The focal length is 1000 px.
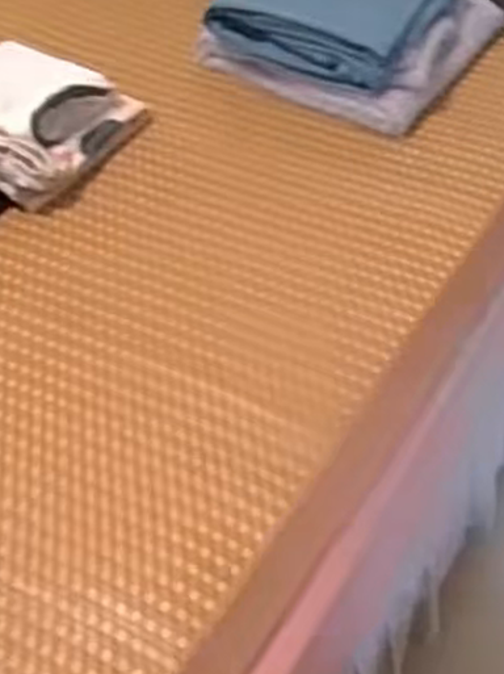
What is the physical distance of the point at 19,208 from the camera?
1.204 m

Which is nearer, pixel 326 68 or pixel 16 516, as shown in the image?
pixel 16 516

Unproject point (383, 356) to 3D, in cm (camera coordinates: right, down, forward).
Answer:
(13.4, 1.9, 100.4)

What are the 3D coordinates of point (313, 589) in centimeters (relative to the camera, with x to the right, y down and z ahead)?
(5.3, 21.4, 86.1)

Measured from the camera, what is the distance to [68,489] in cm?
94.3

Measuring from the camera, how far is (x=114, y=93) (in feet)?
4.271

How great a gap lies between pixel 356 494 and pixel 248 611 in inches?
5.48

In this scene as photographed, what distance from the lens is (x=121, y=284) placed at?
1100 millimetres

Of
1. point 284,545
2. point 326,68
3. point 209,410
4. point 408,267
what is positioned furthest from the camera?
point 326,68

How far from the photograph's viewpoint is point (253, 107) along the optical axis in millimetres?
1301

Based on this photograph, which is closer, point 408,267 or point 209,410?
point 209,410

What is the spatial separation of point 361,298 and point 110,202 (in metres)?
0.334

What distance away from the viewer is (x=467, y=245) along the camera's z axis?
111.0cm

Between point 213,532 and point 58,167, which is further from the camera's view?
point 58,167

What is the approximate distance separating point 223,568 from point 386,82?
2.045ft

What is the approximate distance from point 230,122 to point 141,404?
449 millimetres

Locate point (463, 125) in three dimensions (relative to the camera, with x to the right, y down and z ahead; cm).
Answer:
(26.8, -26.7, 124.0)

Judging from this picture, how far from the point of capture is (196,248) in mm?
1129

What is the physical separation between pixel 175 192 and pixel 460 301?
387 mm

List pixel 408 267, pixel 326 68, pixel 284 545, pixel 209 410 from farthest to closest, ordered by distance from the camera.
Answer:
1. pixel 326 68
2. pixel 408 267
3. pixel 209 410
4. pixel 284 545

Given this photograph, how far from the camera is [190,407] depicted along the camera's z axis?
0.990 meters

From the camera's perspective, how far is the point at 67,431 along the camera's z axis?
98.9cm

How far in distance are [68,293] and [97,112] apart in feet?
0.941
